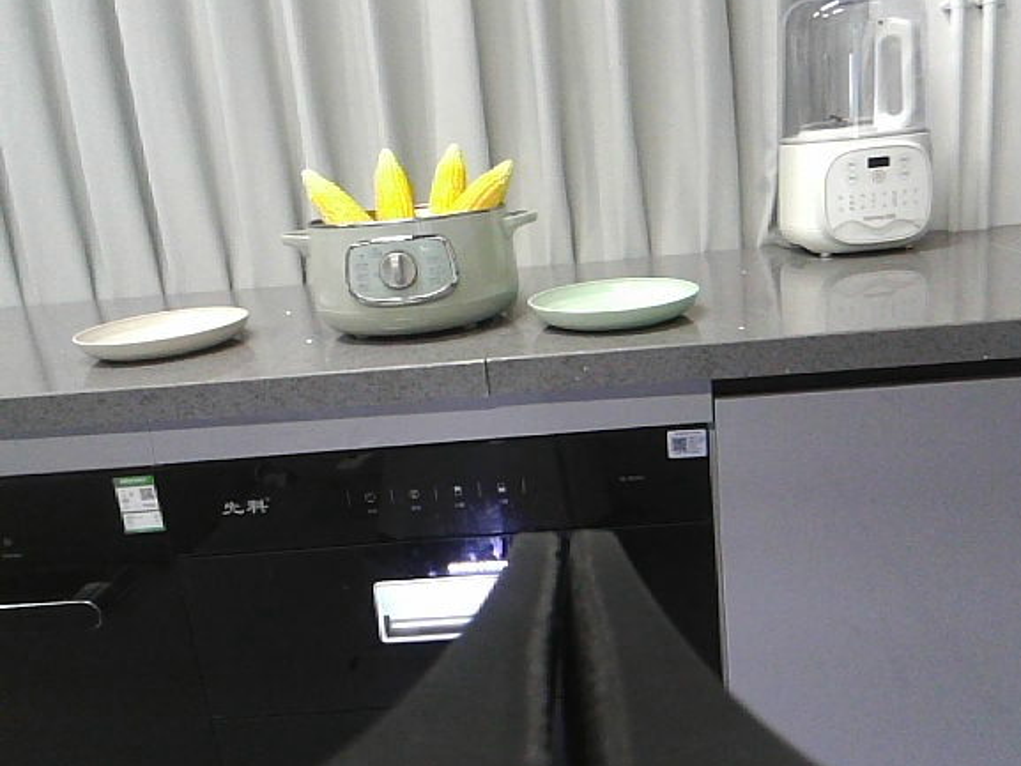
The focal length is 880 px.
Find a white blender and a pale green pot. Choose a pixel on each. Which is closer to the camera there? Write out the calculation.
White blender: pixel (857, 126), depth ≈ 127.1 cm
Pale green pot: pixel (407, 273), depth ≈ 94.3 cm
Compare the depths: 94.3 < 127.1
Answer: pale green pot
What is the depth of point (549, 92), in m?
1.400
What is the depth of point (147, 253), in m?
1.532
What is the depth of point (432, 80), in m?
1.421
